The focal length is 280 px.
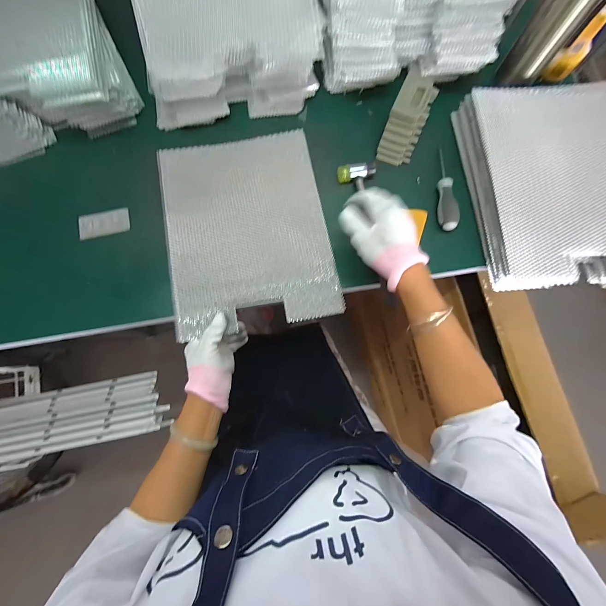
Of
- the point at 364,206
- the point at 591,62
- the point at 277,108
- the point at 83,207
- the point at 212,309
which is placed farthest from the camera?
the point at 591,62

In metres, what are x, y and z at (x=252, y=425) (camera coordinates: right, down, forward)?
(-0.097, 0.237, 0.547)

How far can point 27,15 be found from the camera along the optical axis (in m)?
0.581

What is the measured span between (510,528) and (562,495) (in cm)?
49.1

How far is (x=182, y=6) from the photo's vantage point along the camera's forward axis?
436mm

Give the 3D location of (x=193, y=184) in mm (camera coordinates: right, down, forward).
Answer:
(-178, -193, 462)

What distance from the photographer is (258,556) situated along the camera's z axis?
214mm

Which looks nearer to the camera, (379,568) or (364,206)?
(379,568)

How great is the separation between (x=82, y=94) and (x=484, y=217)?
638 millimetres

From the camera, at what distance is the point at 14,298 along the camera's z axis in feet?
1.851

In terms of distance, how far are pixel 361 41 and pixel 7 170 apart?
2.068 ft

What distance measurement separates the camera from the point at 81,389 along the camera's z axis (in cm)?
56.8

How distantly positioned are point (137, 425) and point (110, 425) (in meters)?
0.050

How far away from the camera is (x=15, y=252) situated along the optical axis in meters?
0.541

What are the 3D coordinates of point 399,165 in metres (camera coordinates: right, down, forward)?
(0.166, -0.237, 0.489)

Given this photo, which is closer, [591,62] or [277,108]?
[277,108]

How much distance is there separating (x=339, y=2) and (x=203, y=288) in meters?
0.459

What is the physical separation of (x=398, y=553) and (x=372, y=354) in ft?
2.554

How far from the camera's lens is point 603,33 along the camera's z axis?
1.246 meters

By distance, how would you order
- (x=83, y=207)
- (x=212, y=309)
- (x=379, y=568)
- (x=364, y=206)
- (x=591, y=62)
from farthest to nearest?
(x=591, y=62), (x=83, y=207), (x=212, y=309), (x=364, y=206), (x=379, y=568)

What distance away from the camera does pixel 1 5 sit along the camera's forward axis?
0.535 meters

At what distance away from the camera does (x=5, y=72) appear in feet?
1.766
